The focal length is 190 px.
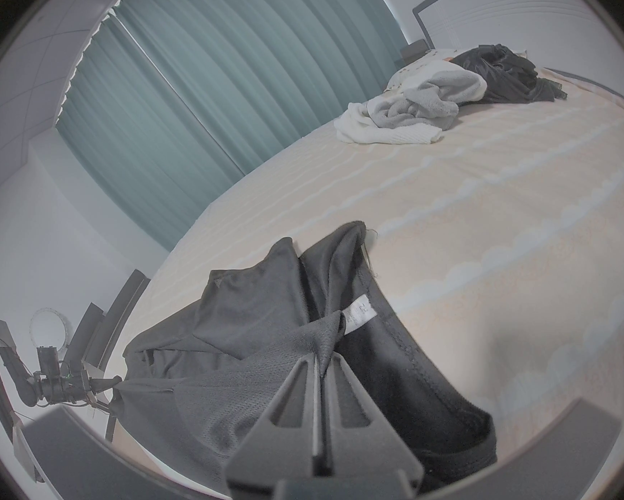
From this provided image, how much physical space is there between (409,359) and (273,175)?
0.69 m

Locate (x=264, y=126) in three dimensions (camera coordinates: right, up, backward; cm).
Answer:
(-38.7, 100.2, -133.8)

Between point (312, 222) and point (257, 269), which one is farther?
point (312, 222)

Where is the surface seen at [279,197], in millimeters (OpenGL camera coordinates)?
(-72, 118, -410)

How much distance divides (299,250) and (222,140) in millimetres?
1682

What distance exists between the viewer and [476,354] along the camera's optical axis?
0.221 ft

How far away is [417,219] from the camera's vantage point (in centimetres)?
15.2

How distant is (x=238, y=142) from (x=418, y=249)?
1723mm

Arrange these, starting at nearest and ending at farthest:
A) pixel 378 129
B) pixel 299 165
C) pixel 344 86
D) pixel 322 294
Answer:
pixel 322 294
pixel 378 129
pixel 299 165
pixel 344 86

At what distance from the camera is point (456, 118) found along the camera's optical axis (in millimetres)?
243

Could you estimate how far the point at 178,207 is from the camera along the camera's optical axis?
1.80 m

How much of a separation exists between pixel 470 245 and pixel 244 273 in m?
0.23

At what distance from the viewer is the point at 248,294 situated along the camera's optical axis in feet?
0.65

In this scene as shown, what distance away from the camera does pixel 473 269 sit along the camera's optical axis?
0.10m

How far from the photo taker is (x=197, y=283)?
36.8 cm

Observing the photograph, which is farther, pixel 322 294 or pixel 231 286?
pixel 231 286

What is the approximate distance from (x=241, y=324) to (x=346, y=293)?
103mm

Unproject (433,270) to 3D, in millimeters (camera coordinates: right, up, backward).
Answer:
(84, -13, -114)

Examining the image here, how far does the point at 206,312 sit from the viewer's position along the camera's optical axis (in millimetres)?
203

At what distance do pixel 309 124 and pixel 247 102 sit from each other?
1.721ft

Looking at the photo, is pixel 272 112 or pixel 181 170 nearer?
pixel 272 112

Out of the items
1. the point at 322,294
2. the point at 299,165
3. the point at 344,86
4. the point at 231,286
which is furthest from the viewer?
the point at 344,86

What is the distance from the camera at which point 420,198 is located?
0.17 m
